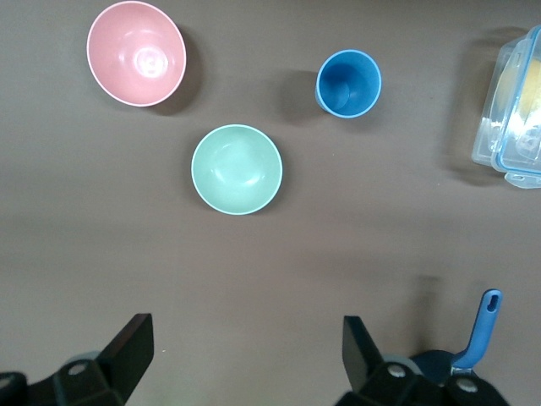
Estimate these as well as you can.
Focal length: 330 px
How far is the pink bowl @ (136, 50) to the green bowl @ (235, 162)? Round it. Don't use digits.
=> Twenty-two centimetres
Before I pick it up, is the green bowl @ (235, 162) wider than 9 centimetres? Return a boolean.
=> True
